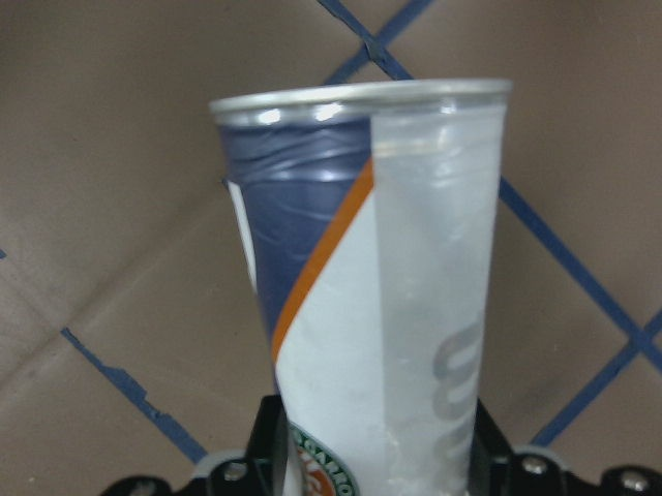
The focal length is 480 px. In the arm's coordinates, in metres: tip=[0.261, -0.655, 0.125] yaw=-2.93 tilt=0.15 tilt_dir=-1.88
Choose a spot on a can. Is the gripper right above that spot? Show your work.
Can: at (364, 185)
Where the gripper would land: (369, 424)
Error right in the picture ≈ -0.004 m
Error up in the picture ≈ 0.076 m
Picture right, in the arm's axes = (cos(yaw), sin(yaw)) = (cos(-2.93), sin(-2.93)) = (-0.978, -0.210)
Picture up, in the arm's axes = (-sin(yaw), cos(yaw)) = (0.210, -0.978)
Move = error right × picture right + error up × picture up = -0.004 × (-0.978, -0.210) + 0.076 × (0.210, -0.978) = (0.020, -0.073) m
New position = tip + move = (0.261, -0.655) + (0.020, -0.073) = (0.281, -0.728) m
Distance to move = √(0.020² + (-0.073)²) = 0.076 m
Lined up (within 0.02 m)? 0.076 ≥ 0.02, so no
